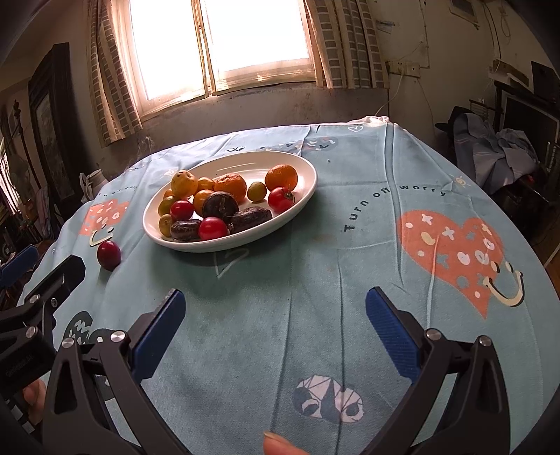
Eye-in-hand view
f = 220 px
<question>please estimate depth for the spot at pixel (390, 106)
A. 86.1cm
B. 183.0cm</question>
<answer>A</answer>
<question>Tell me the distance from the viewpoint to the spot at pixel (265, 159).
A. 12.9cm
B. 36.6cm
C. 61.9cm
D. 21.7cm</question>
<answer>B</answer>
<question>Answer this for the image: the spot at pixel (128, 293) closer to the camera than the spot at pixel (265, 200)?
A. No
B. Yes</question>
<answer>B</answer>
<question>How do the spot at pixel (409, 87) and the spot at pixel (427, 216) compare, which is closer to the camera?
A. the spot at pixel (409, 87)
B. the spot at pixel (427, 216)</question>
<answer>B</answer>
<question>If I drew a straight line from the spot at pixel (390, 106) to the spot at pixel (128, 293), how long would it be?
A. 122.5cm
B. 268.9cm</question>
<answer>A</answer>
